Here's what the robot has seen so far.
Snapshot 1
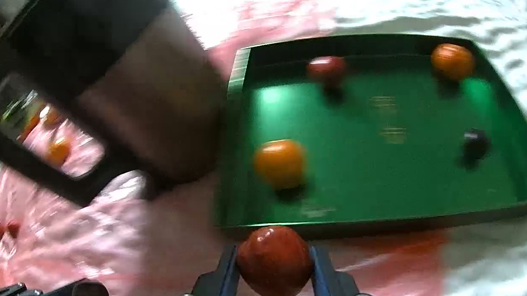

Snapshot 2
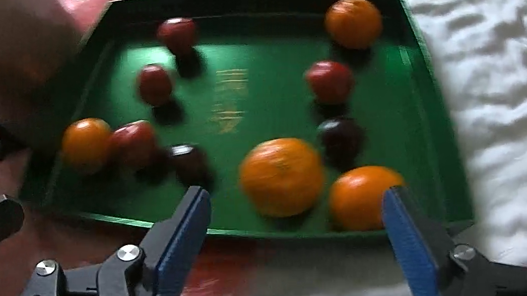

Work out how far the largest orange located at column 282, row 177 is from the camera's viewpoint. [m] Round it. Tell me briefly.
Around 0.16 metres.
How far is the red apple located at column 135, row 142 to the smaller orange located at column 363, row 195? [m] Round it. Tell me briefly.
Around 0.14 metres.
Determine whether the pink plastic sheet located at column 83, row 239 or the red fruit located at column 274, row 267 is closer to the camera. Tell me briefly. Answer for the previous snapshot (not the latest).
The red fruit is nearer the lens.
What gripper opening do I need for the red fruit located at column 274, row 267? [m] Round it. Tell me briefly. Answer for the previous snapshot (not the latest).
Somewhere near 0.03 metres.
